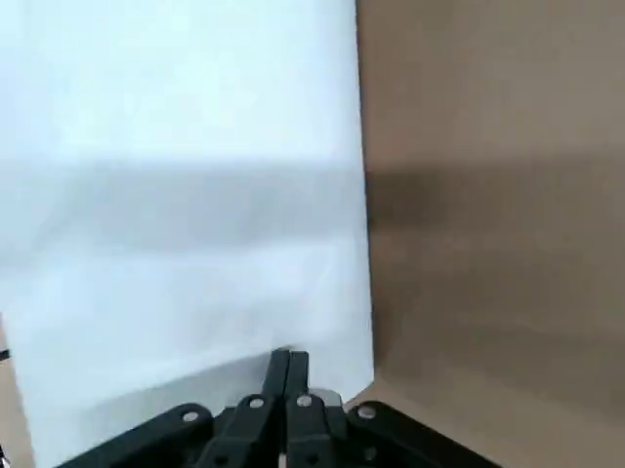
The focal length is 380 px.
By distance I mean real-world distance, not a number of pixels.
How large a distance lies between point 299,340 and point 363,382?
58 millimetres

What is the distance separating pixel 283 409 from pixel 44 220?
0.09m

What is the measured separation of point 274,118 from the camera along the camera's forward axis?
0.508ft

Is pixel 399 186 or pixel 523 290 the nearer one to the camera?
pixel 523 290

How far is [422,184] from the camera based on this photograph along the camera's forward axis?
0.566 feet

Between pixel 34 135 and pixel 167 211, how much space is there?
0.141 feet

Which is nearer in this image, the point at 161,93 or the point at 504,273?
the point at 161,93

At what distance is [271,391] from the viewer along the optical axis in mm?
118

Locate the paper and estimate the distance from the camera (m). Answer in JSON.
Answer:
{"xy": [186, 214], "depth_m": 0.136}

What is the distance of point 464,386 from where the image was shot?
182 mm

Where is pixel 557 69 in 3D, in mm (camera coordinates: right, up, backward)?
(86, 59, -133)

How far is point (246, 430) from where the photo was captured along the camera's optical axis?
94mm

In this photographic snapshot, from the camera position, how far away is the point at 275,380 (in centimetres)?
12.4

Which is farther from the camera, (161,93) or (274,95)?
(274,95)

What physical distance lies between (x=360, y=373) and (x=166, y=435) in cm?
12.9

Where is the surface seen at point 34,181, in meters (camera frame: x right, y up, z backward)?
(-0.081, 0.016, -0.109)

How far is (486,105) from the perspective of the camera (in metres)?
0.15

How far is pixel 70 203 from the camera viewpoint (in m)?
0.11
